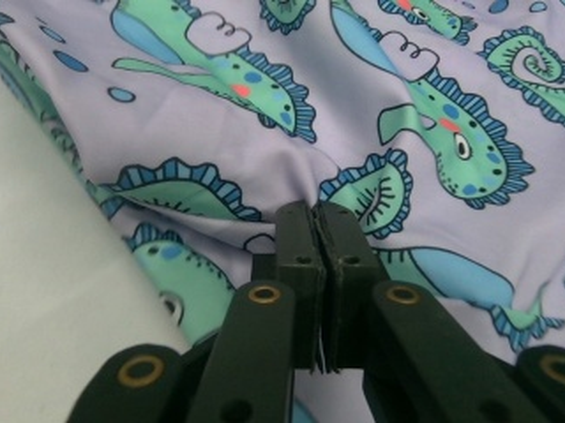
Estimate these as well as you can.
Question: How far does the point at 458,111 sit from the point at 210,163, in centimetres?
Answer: 9.5cm

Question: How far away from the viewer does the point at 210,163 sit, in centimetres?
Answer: 9.2cm

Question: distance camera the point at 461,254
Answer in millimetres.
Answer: 101mm

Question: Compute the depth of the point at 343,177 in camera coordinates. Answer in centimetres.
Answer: 10.8cm

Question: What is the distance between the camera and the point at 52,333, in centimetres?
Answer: 9.3cm

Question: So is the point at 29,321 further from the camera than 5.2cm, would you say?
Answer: yep

